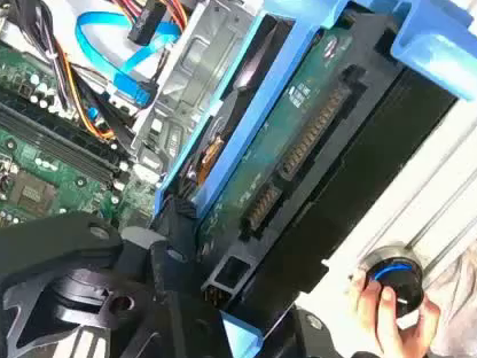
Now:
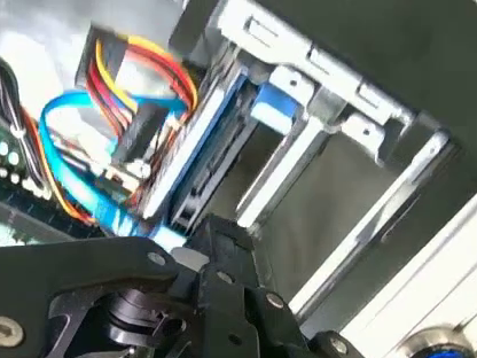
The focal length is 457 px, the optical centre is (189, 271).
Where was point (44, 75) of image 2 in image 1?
[68, 20]
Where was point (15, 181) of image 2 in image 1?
[43, 106]
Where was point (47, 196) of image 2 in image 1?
[70, 116]
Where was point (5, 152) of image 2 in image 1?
[36, 82]
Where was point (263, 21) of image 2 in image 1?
out of view
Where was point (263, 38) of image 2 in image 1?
out of view
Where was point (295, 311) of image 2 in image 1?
hidden
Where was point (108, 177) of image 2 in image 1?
[118, 104]
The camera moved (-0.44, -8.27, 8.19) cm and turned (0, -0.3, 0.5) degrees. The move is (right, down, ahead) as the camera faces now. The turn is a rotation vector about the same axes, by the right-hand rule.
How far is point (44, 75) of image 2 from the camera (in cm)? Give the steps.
Same point in image 1: (68, 20)
Lens distortion: small
Corrected for the turn = (68, 20) rotated by (0, 0.3, -0.5) degrees = (68, 21)
Disparity in y = 21 - 75 = -54 px
Pixels from centre = 21 - 271 = -250 px
Depth = (focal length × move down - pixels from centre × move ahead) / disparity = (457 × (-8.27) - (-250) × 8.19) / (-54) = (-3779.39 - (-2047.5)) / (-54) = -1731.89 / (-54) = 32.1 cm
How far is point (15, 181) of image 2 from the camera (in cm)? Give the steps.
Same point in image 1: (43, 106)
Lens distortion: small
Corrected for the turn = (43, 106) rotated by (0, 0.3, -0.5) degrees = (44, 108)
Disparity in y = 108 - 181 = -73 px
Pixels from centre = 108 - 271 = -163 px
Depth = (focal length × move down - pixels from centre × move ahead) / disparity = (457 × (-8.27) - (-163) × 8.19) / (-73) = (-3779.39 - (-1334.97)) / (-73) = -2444.42 / (-73) = 33.5 cm
